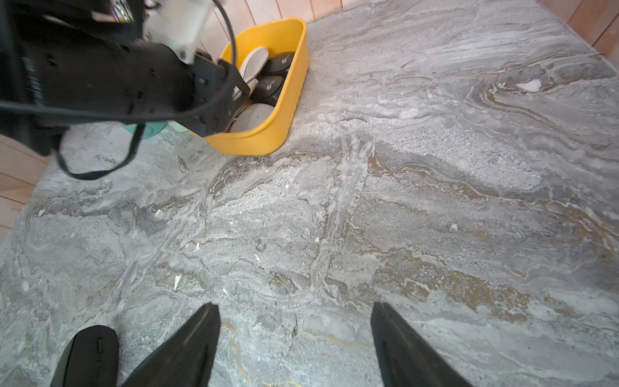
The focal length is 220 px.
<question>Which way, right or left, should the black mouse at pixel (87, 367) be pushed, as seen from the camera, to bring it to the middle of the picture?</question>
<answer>right</answer>
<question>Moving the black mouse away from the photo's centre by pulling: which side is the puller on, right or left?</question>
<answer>left</answer>
